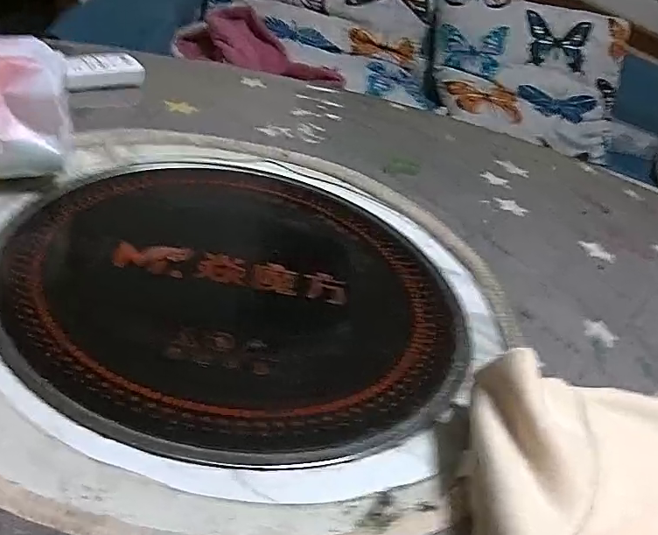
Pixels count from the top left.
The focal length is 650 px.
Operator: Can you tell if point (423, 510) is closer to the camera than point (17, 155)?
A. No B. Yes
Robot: B
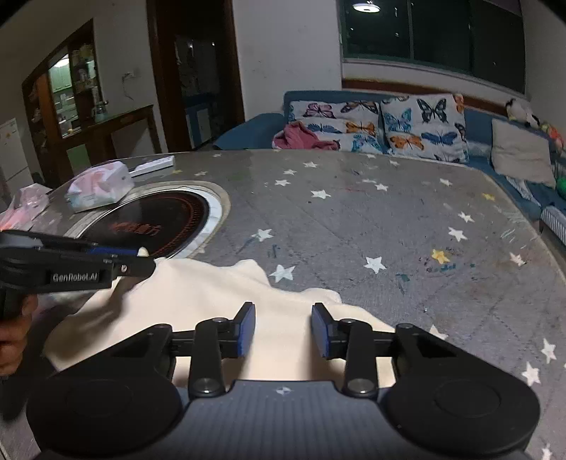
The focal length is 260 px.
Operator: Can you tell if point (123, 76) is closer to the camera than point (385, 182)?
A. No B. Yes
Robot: A
